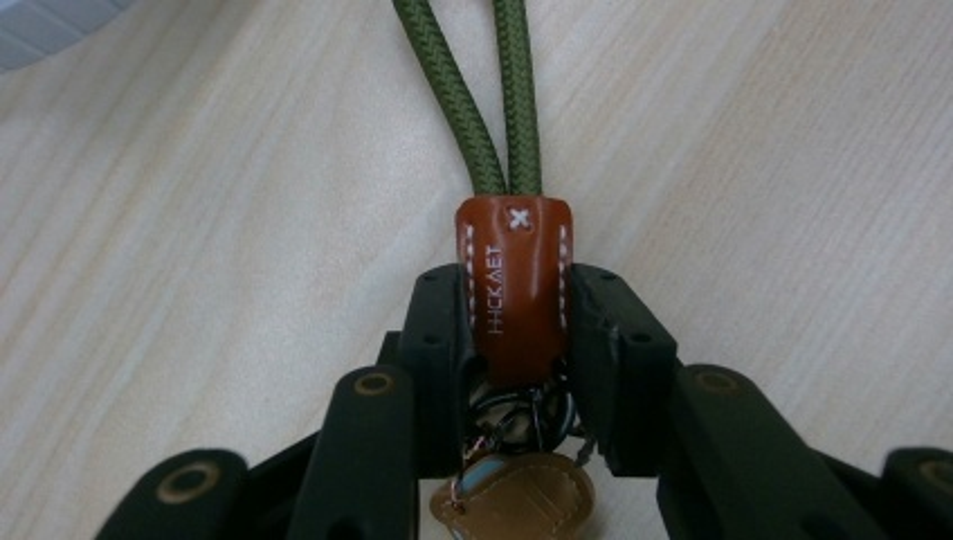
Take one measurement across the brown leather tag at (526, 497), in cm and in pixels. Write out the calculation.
Real span ≈ 2.8 cm
Edge pixels: (434, 497), (592, 497)
Span in pixels = 592 − 434 = 158 px
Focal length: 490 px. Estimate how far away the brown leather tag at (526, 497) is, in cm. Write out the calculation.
Depth = focal length × real span ÷ span in pixels = 490 × 2.8 ÷ 158 = 8.7 cm
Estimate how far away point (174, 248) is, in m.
0.114
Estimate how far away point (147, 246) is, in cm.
11.4
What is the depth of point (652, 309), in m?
0.111
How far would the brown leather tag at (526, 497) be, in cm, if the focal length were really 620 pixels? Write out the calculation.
Depth = focal length × real span ÷ span in pixels = 620 × 2.8 ÷ 158 = 11.0 cm
